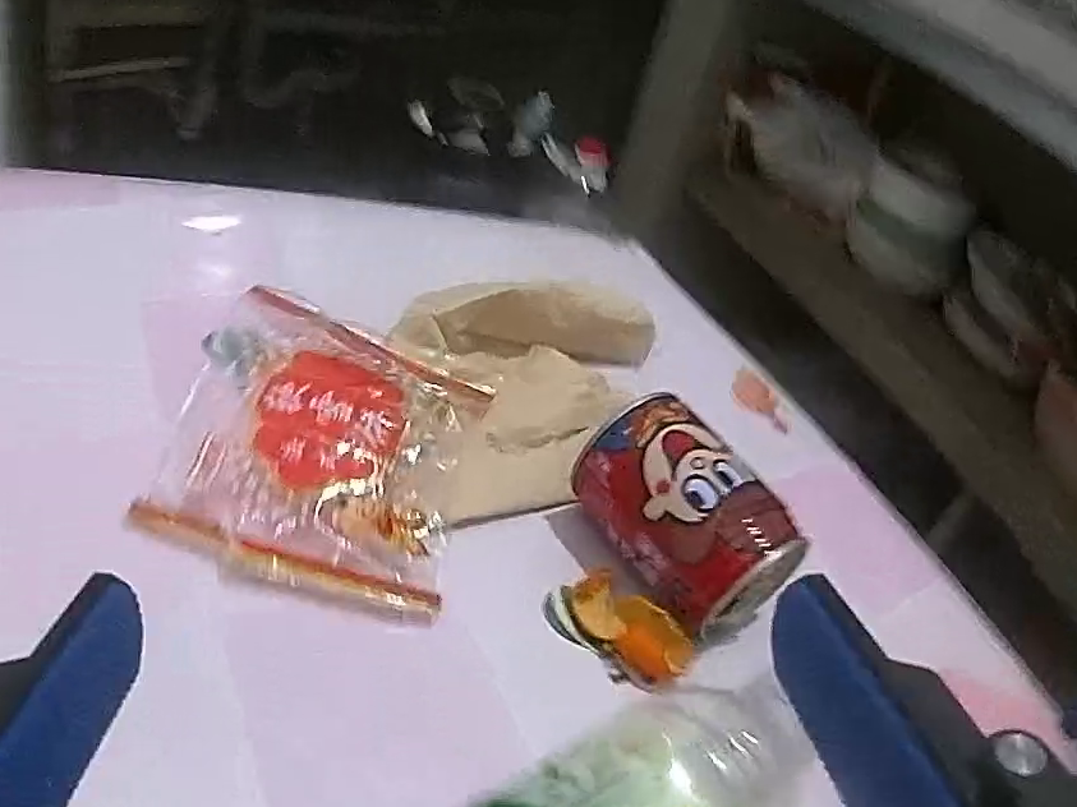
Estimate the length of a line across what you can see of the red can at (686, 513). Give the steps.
True size ≈ 6.2 cm
Edge pixels: (630, 567), (742, 462)
Size in pixels = sqrt((742 - 630)^2 + (567 - 462)^2) = 154 px
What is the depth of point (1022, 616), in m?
0.76
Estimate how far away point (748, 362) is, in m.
0.48
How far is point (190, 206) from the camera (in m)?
0.49
